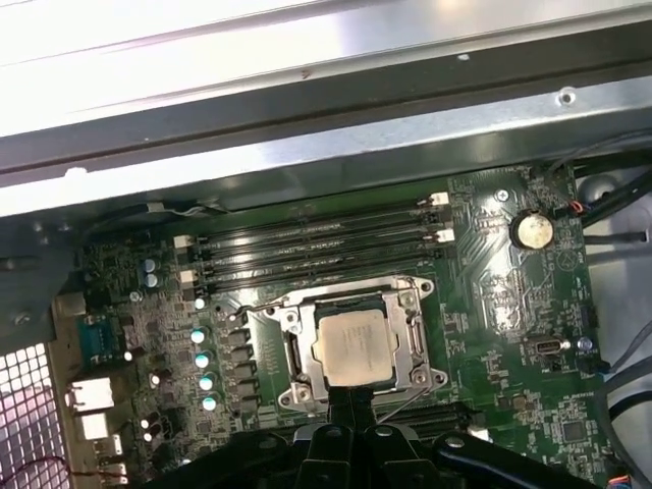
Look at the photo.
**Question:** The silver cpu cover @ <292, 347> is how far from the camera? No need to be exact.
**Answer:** Roughly 24 cm.

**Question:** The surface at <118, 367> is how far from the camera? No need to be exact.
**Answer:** Roughly 24 cm.

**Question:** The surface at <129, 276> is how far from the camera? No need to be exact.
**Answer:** Roughly 25 cm.

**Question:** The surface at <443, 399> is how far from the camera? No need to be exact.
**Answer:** Roughly 24 cm.

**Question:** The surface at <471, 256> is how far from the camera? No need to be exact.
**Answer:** Roughly 24 cm.

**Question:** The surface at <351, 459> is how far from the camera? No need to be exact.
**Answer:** Roughly 10 cm.

